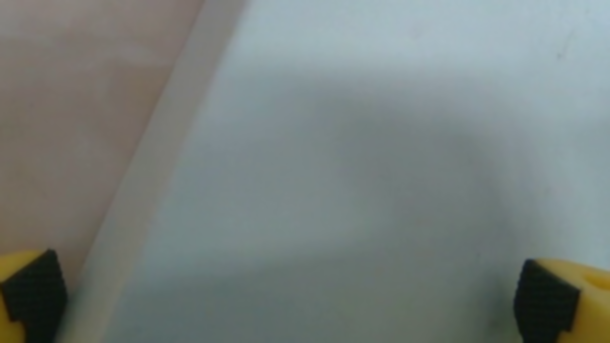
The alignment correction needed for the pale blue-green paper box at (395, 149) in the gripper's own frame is 1 in right and 1 in up.
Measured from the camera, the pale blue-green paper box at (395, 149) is 3 in away.
